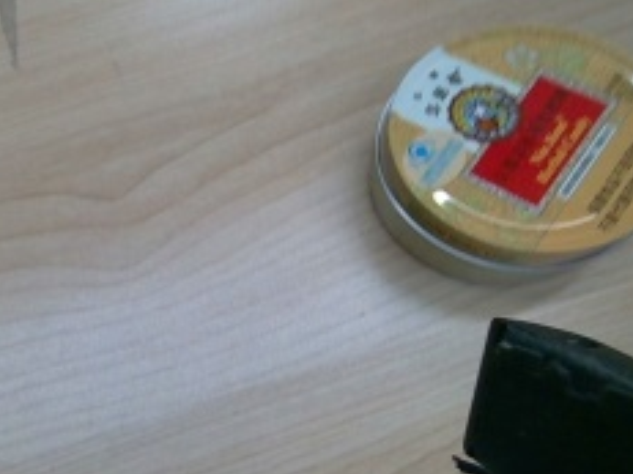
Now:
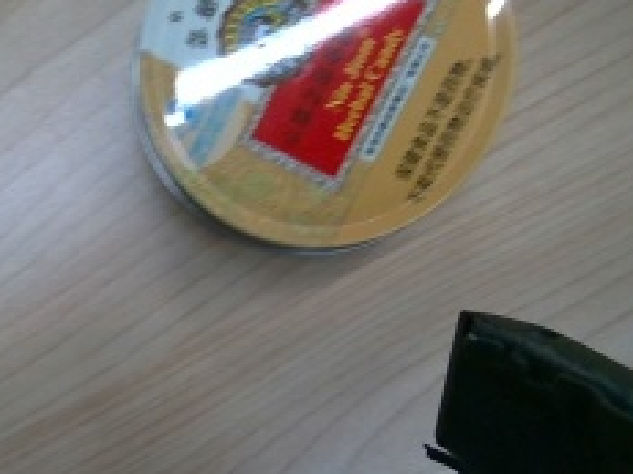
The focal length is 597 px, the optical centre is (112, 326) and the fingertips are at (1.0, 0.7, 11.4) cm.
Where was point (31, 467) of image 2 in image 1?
[238, 425]
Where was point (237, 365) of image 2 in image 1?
[432, 368]
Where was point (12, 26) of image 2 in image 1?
[278, 110]
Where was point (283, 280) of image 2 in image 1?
[478, 305]
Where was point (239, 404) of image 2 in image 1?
[432, 400]
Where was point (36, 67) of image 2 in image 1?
[293, 136]
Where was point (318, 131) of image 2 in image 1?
[523, 175]
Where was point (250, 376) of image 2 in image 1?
[444, 379]
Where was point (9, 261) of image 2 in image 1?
[247, 262]
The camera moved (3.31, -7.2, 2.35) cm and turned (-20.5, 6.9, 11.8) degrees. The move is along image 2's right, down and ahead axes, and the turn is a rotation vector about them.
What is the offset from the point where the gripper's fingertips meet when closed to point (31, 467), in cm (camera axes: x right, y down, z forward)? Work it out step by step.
Match in image 1: (238, 425)
Lens distortion: small
Corrected for the turn = (238, 425) rotated by (20.5, -6.9, -11.8) degrees = (160, 190)
Shift in y = 190 − 467 = -277 px
Pixels from centre = 190 − 326 = -136 px
Depth = (focal length × move down − pixels from centre × move ahead) / shift = (597 × (-7.2) − (-136) × 2.35) / (-277) = (-4298.4 − (-319.6)) / (-277) = -3978.8 / (-277) = 14.4 cm
Right of the camera = (x − centre x) × depth / focal length = (31 − 112) × 14.4 / 597 = -2.0 cm
Down from the camera = (y − centre y) × depth / focal length = (467 − 326) × 14.4 / 597 = 3.4 cm
From the fingertips = (right, down, depth) − fingertips = (-2.0, 3.4, 14.4) − (1.0, 0.7, 11.4) = (-3.0, 2.7, 3.0) cm
Is that point where the fingertips would close? no
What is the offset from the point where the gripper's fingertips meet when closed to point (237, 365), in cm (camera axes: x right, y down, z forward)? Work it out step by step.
Match in image 1: (432, 368)
Lens distortion: small
Corrected for the turn = (432, 368) rotated by (20.5, -6.9, -11.8) degrees = (340, 94)
Shift in y = 94 − 365 = -271 px
Pixels from centre = 94 − 326 = -232 px
Depth = (focal length × move down − pixels from centre × move ahead) / shift = (597 × (-7.2) − (-232) × 2.35) / (-271) = (-4298.4 − (-545.2)) / (-271) = -3753.2 / (-271) = 13.8 cm
Right of the camera = (x − centre x) × depth / focal length = (237 − 112) × 13.8 / 597 = 2.9 cm
Down from the camera = (y − centre y) × depth / focal length = (365 − 326) × 13.8 / 597 = 0.9 cm
From the fingertips = (right, down, depth) − fingertips = (2.9, 0.9, 13.8) − (1.0, 0.7, 11.4) = (1.9, 0.2, 2.4) cm
Is that point where the fingertips would close? no
